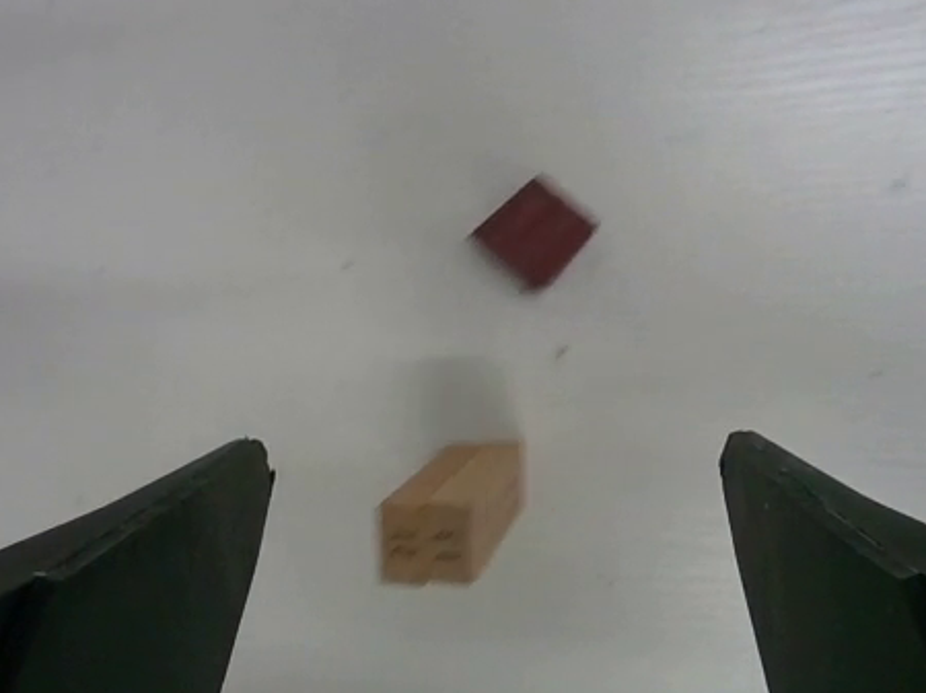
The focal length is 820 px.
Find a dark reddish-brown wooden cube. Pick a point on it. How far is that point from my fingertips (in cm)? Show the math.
Where the fingertips would meet: at (493, 454), depth: about 14.9 cm
Dark reddish-brown wooden cube: at (533, 235), depth: about 27.6 cm
Forward = object depth - fingertip depth = 27.6 - 14.9 = 12.7 cm
Right of the fingertips: about 0.9 cm
Down from the fingertips: about -5.8 cm
Straight-line distance = sqrt(forward^2 + right^2 + down^2) = sqrt(12.7^2 + 0.9^2 + (-5.8)^2) = 14.0 cm
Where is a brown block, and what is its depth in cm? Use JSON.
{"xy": [447, 519], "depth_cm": 23.4}
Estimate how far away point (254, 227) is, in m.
0.32
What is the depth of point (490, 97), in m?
0.29
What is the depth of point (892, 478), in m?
0.28
